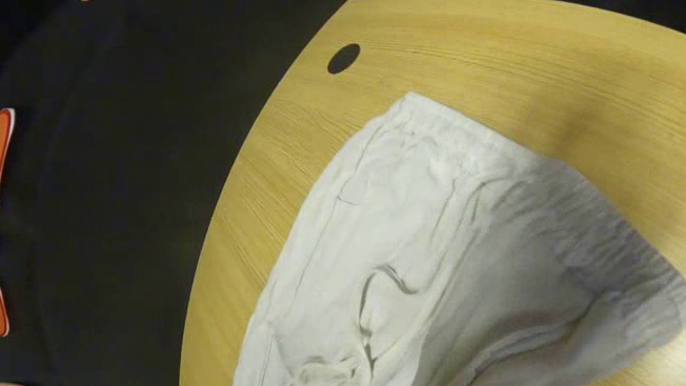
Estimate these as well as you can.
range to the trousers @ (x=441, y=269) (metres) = 0.218
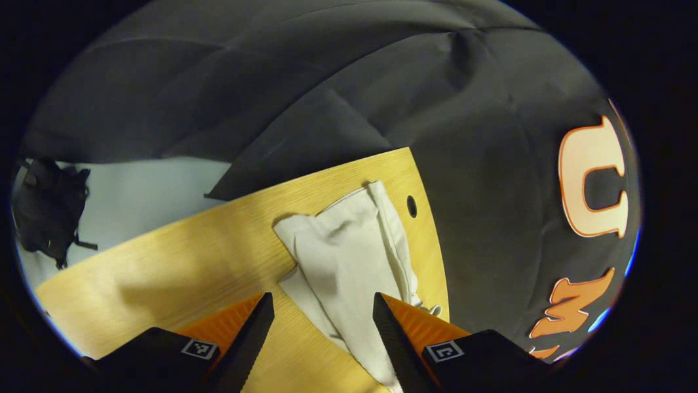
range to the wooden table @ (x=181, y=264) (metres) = 0.123
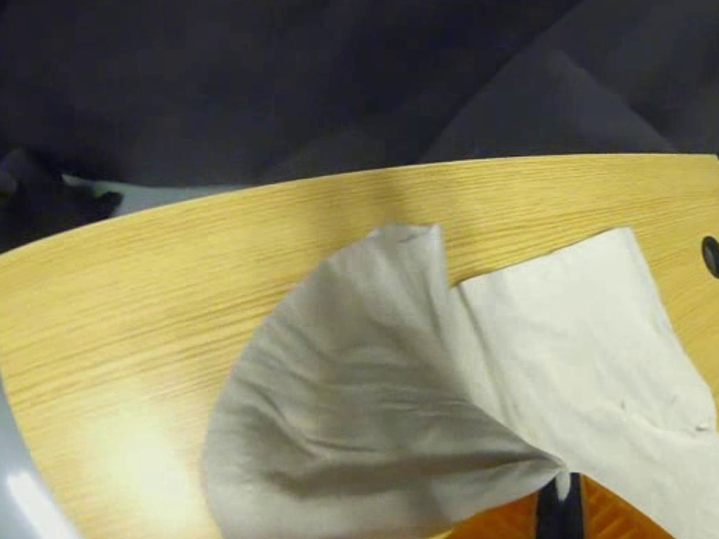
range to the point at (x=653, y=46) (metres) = 0.409
